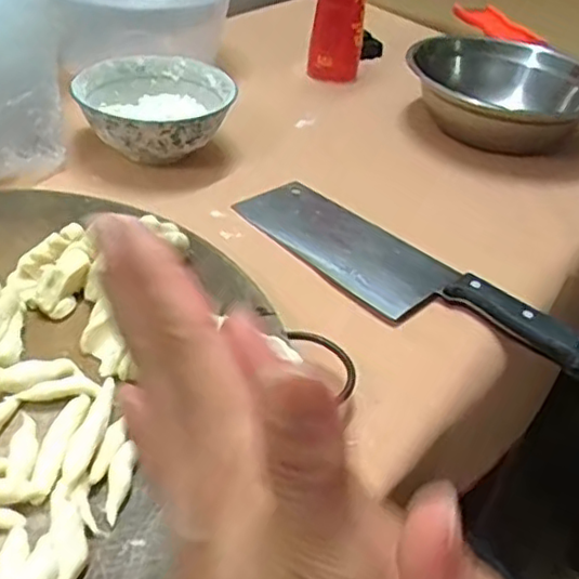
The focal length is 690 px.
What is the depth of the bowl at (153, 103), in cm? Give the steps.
Edge pixels: (70, 93), (238, 93)
Actual size ≈ 15.7 cm
Apparent size = 238 - 70 = 168 px
Distance from the camera = focal length * actual size / apparent size = 690 * 15.7 / 168 = 64.5 cm
